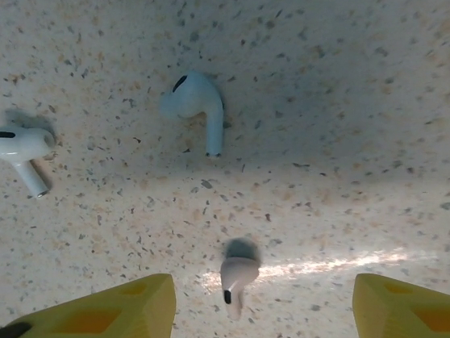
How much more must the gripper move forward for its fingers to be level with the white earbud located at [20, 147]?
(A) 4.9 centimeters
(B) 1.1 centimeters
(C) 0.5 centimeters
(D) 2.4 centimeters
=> A
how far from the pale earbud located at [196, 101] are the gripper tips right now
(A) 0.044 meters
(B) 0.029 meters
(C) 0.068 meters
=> C
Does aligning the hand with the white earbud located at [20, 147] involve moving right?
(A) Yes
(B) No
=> B
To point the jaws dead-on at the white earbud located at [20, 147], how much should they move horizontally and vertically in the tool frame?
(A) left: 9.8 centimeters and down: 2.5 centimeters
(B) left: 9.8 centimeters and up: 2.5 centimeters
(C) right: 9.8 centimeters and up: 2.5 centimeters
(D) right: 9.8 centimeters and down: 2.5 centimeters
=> B
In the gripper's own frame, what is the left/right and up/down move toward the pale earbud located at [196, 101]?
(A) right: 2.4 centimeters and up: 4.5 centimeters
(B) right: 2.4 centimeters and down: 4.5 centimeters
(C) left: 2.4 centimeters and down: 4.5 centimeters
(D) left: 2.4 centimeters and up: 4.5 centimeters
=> D
